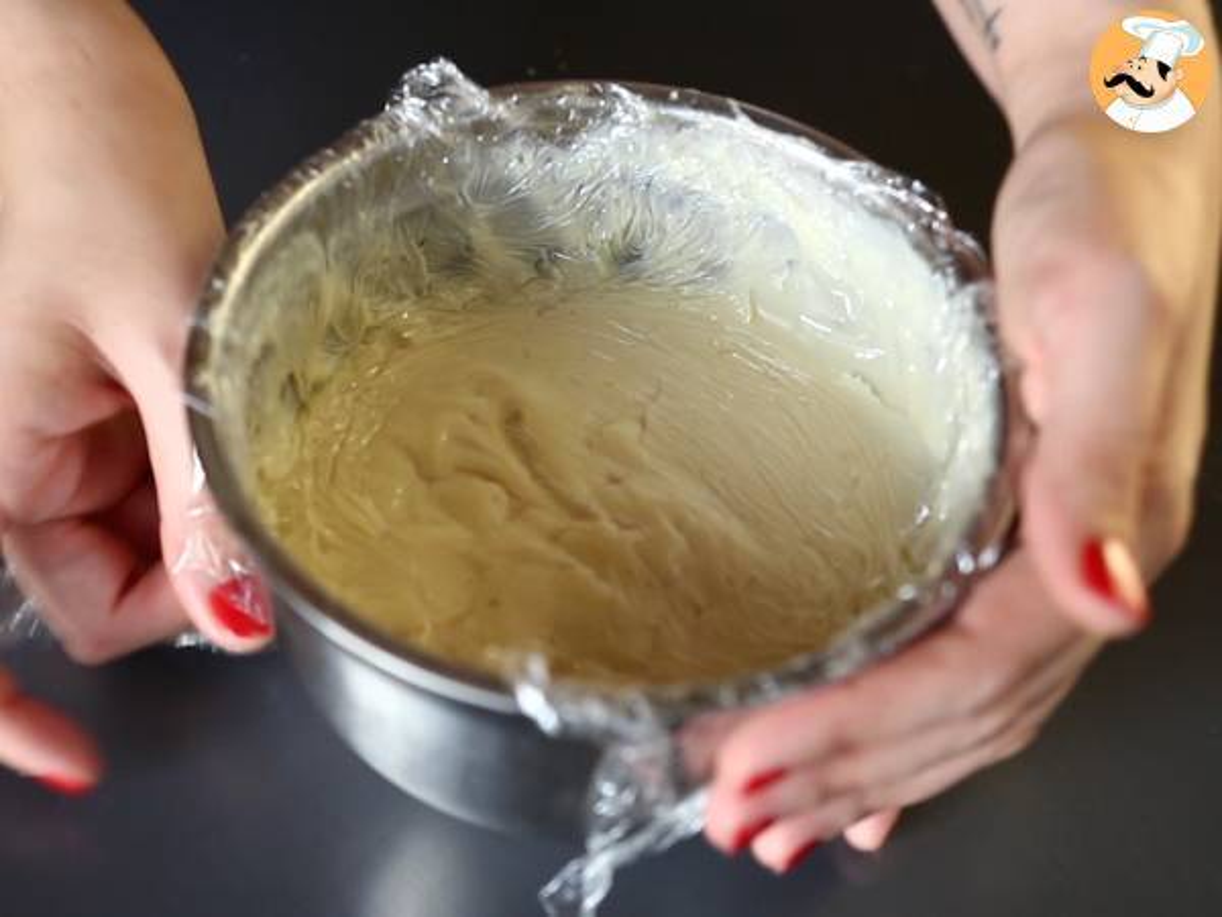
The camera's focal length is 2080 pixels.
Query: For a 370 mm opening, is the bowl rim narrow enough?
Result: Yes
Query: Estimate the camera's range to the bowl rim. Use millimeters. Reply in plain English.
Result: It's 459 mm away.
